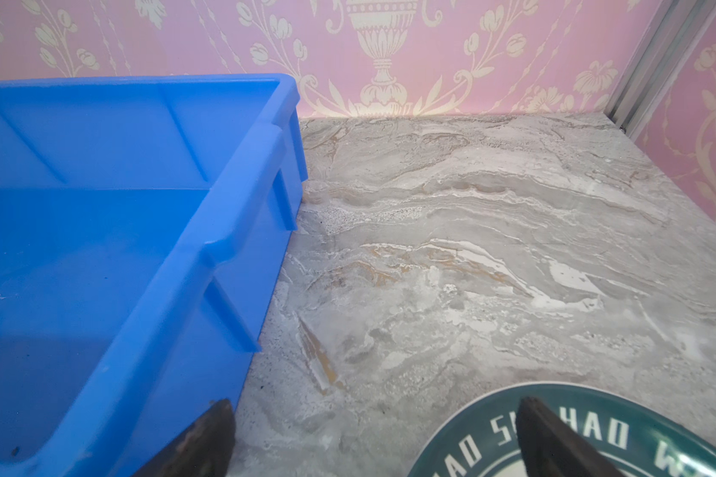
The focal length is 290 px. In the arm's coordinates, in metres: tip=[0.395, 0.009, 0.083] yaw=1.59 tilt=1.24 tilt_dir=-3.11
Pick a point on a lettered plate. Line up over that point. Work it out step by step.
Lettered plate: at (467, 474)
Spot straight below the gripper: (376, 461)
Gap right in the image: about 0.042 m
Gap up in the image: about -0.007 m
Image right, in the arm's axes = (cos(yaw), sin(yaw)) = (cos(1.59), sin(1.59)) = (-0.019, 1.000)
Image up, in the arm's axes = (-sin(yaw), cos(yaw)) = (-1.000, -0.019)
Move = gap right * image right + gap up * image up = 0.042 * (-0.019, 1.000) + (-0.007) * (-1.000, -0.019) = (0.006, 0.042) m
Goal = tip + move = (0.395, 0.009) + (0.006, 0.042) = (0.401, 0.051) m
Length of the move = sqrt(0.006^2 + 0.042^2) = 0.042 m
Lined up already (within 0.02 m)? 0.042 >= 0.02, so no
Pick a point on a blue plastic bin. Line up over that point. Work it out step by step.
Blue plastic bin: at (131, 184)
Spot straight below the gripper: (376, 461)
Gap right in the image: about -0.242 m
Gap up in the image: about 0.216 m
Image right, in the arm's axes = (cos(yaw), sin(yaw)) = (cos(1.59), sin(1.59)) = (-0.019, 1.000)
Image up, in the arm's axes = (-sin(yaw), cos(yaw)) = (-1.000, -0.019)
Move = gap right * image right + gap up * image up = -0.242 * (-0.019, 1.000) + 0.216 * (-1.000, -0.019) = (-0.211, -0.246) m
Goal = tip + move = (0.395, 0.009) + (-0.211, -0.246) = (0.184, -0.237) m
Length of the move = sqrt((-0.211)^2 + (-0.246)^2) = 0.324 m
Lined up already (within 0.02 m)? 0.324 >= 0.02, so no
